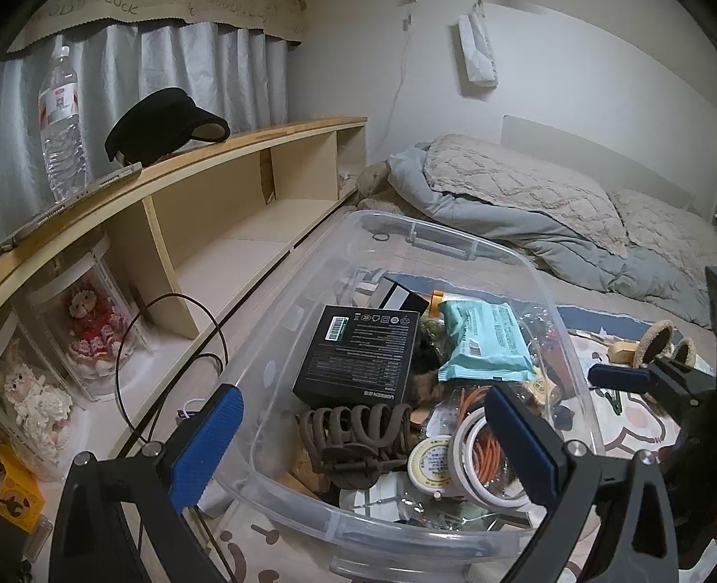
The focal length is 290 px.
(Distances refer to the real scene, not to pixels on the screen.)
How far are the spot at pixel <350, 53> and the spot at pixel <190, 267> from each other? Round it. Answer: 113 cm
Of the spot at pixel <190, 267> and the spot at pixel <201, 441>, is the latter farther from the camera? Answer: No
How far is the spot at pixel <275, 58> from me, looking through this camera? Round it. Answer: 92 cm
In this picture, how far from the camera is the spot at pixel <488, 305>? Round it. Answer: 35 cm
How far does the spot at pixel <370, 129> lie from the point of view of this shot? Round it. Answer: 117 cm
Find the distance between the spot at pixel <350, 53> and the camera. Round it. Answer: 98 cm
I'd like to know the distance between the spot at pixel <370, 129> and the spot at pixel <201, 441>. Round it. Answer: 134 cm
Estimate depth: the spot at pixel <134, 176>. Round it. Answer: 27 cm
